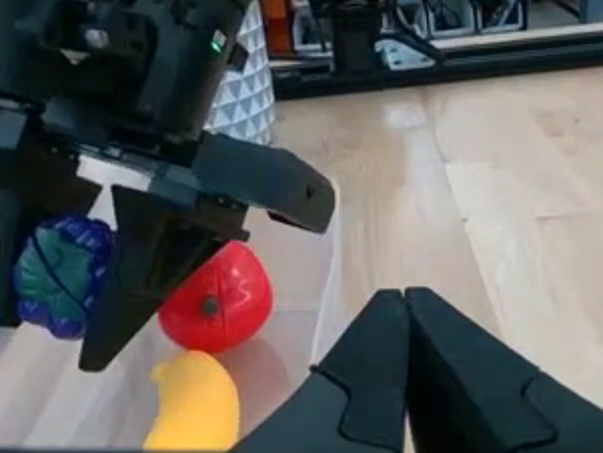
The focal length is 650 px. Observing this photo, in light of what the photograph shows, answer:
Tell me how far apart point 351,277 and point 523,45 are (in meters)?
0.464

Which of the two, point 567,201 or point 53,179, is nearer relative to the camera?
point 53,179

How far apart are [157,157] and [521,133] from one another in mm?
386

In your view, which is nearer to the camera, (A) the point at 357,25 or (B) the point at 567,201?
(B) the point at 567,201

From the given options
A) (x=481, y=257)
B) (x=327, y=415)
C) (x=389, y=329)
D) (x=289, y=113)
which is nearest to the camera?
(x=327, y=415)

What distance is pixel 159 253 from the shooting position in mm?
251

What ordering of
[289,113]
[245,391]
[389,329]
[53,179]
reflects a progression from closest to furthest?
1. [389,329]
2. [53,179]
3. [245,391]
4. [289,113]

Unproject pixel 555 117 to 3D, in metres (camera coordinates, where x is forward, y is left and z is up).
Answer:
(0.568, -0.229, 0.098)

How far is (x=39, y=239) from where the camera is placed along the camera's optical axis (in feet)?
0.865

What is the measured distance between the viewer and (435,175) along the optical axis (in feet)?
1.649

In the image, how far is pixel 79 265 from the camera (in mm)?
257

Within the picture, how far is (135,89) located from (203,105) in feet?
0.098

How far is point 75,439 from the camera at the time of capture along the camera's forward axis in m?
0.312

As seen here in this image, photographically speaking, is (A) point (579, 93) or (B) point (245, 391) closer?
(B) point (245, 391)

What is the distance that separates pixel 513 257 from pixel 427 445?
32.2 cm

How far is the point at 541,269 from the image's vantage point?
1.225 ft

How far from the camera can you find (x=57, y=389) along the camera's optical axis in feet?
1.134

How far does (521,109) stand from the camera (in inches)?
23.38

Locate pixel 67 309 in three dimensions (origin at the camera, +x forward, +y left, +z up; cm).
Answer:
(25.7, 9.0, -3.2)

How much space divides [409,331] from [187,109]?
18.6 cm

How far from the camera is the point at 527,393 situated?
0.220 feet

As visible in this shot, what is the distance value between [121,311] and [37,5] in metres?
0.112

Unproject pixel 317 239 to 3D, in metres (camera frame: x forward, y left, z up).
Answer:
(0.442, -0.011, -0.009)
